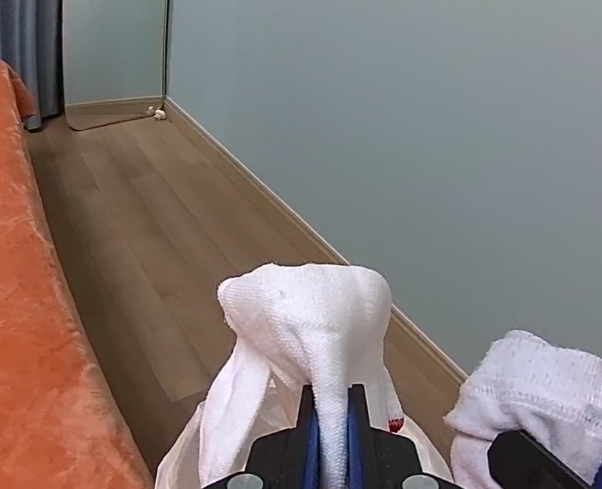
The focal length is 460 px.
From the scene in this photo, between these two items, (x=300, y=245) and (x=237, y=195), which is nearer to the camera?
(x=300, y=245)

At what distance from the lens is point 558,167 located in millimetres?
755

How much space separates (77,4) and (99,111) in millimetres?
527

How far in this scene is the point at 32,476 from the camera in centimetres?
31.7

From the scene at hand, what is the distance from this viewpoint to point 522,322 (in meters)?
0.899

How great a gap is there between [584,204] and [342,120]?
2.183 ft

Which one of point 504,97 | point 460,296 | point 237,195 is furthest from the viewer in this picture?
point 237,195

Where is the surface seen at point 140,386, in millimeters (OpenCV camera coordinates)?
(-365, 311, 943)

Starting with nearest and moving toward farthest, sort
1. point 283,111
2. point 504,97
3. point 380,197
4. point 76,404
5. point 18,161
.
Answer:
1. point 76,404
2. point 18,161
3. point 504,97
4. point 380,197
5. point 283,111

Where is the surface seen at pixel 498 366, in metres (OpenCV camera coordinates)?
(0.062, 0.038, 0.130)

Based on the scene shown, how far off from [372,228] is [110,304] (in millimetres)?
723

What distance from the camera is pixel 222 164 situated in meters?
1.707

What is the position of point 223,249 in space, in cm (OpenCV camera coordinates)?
(-23.5, 1.4, 136.3)

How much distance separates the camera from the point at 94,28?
1.691 m

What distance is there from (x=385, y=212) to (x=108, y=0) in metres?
1.547

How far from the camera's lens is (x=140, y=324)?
1081 millimetres

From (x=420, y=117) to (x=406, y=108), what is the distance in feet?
0.153

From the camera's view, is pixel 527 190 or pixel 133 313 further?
pixel 133 313

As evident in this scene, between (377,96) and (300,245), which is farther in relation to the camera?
(300,245)

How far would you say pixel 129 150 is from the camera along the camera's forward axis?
1.747m

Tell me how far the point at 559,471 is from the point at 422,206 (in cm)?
98.5

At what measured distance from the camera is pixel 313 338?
12.2 cm

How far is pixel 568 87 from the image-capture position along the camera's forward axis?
0.692 m
